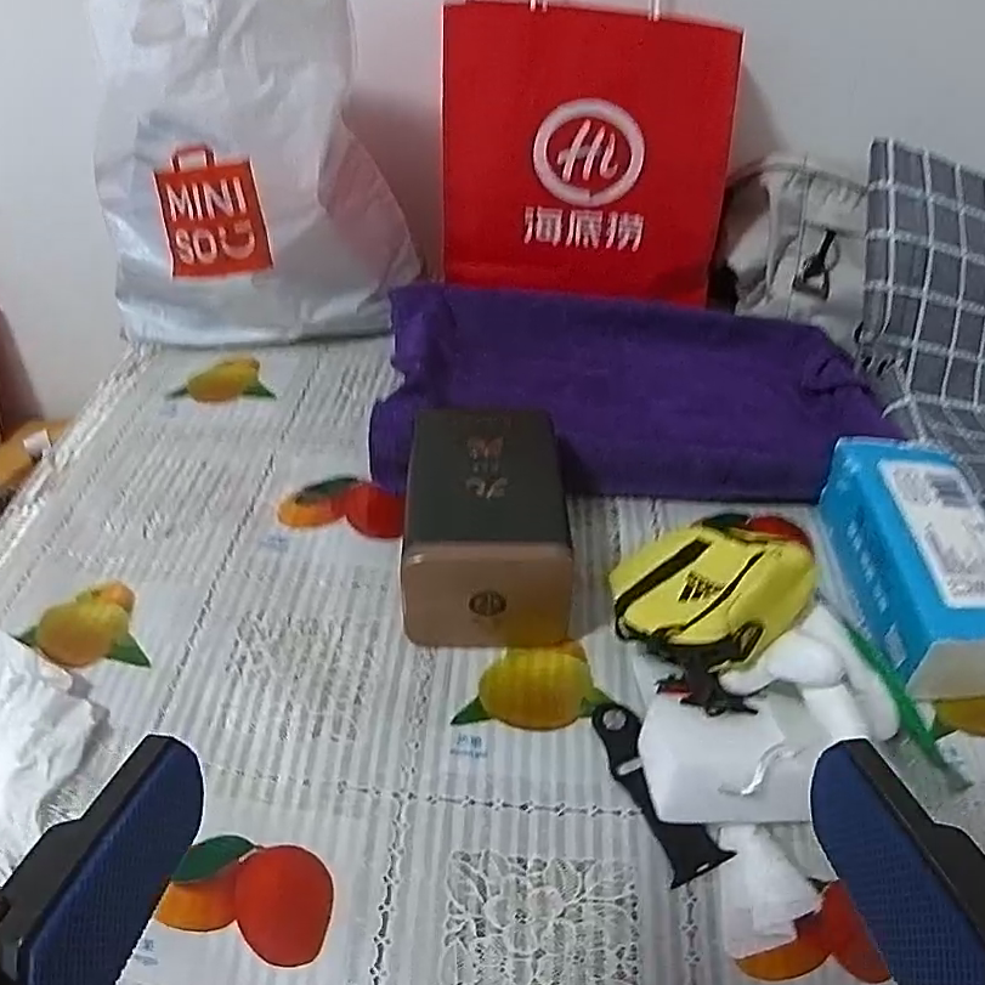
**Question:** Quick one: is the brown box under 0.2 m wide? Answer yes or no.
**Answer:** Yes.

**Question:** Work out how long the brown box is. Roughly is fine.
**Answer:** 0.13 m.

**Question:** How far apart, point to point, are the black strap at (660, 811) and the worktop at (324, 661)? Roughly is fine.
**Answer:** 0.18 m.

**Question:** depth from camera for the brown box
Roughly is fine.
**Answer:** 0.35 m.

